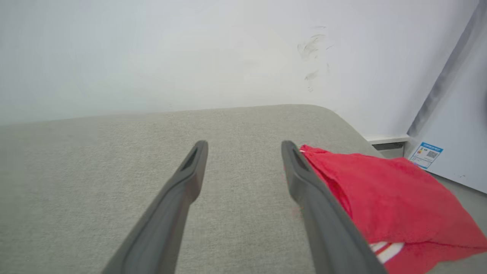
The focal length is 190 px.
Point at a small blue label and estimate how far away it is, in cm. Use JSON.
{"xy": [426, 154], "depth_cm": 73.3}
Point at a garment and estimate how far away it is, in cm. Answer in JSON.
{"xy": [380, 186], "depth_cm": 22.9}
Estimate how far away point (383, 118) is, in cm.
75.7
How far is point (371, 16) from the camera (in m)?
0.541
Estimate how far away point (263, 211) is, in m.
0.231
